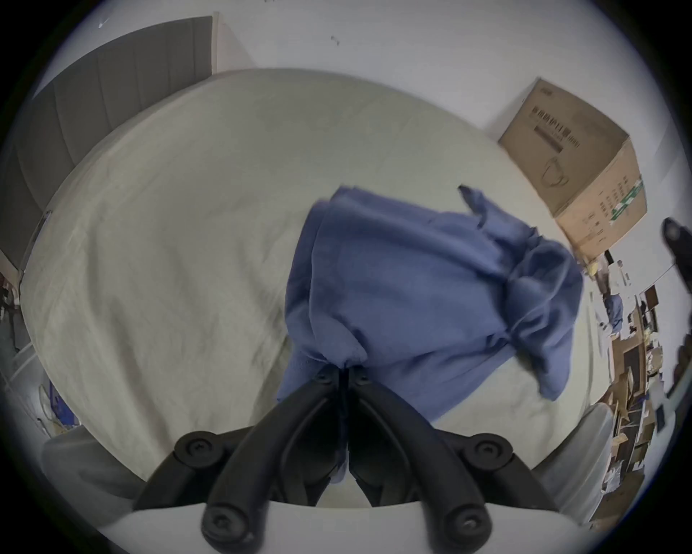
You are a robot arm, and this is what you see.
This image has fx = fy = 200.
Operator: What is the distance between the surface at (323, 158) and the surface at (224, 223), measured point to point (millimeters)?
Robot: 140
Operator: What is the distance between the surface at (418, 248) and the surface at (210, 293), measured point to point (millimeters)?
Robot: 168
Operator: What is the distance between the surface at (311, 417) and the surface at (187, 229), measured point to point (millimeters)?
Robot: 174
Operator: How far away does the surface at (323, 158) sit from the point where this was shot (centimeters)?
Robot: 21.8
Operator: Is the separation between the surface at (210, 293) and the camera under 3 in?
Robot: no
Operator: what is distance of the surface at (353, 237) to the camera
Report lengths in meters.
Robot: 0.161
